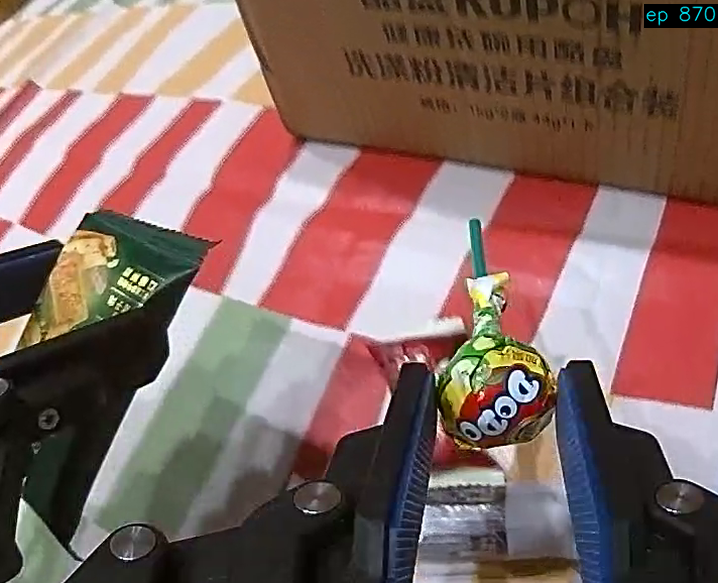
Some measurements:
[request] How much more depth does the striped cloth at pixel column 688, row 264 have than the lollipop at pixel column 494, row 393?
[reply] 9.4 centimetres.
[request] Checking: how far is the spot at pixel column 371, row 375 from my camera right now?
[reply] 22.2 centimetres.
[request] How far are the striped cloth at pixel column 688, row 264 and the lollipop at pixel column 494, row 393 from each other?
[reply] 13.8 centimetres.
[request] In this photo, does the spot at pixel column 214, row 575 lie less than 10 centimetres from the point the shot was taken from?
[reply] Yep.
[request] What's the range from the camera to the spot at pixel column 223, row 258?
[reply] 27.4 centimetres.
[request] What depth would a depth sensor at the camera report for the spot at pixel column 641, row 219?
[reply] 22.5 centimetres.
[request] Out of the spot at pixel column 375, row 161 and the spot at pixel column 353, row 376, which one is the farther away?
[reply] The spot at pixel column 375, row 161.
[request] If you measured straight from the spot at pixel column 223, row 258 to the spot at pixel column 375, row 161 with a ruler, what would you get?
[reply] 8.2 centimetres.
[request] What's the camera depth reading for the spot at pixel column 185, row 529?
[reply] 20.7 centimetres.
